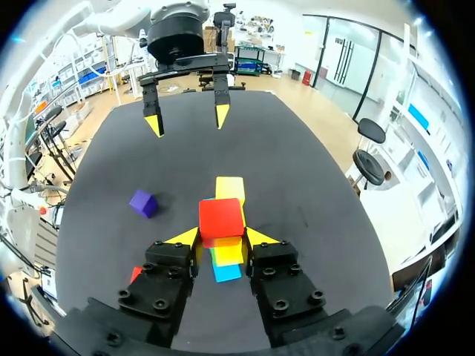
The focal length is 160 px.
Does the red cube at pixel (221, 222) measure wider than 2 in across? Return a boolean.
=> false
Estimate, in the real 3D scene, the distance from the red cube at pixel (221, 222) to the purple cube at pixel (144, 204).
=> approx. 6.4 in
